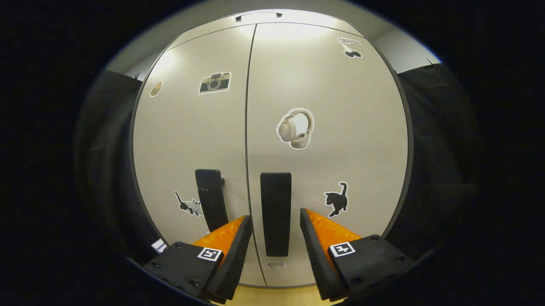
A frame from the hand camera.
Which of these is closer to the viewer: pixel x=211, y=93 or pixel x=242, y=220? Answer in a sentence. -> Pixel x=211, y=93 and pixel x=242, y=220 differ in depth, and the closer of them is pixel x=242, y=220.
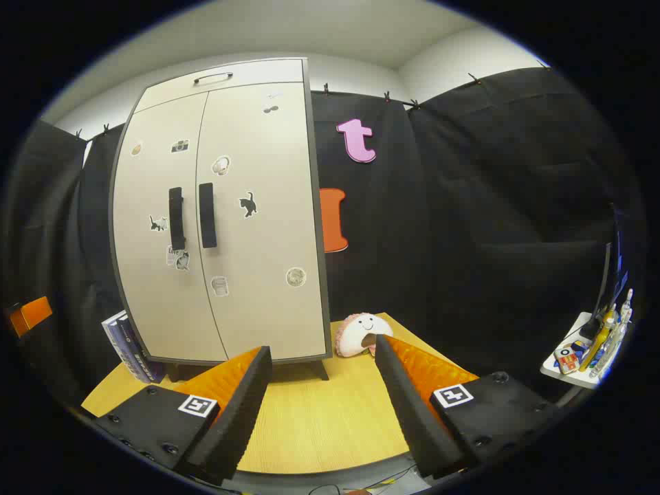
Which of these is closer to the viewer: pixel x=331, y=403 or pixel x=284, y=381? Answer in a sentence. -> Pixel x=331, y=403 and pixel x=284, y=381 differ in depth, and the closer of them is pixel x=331, y=403.
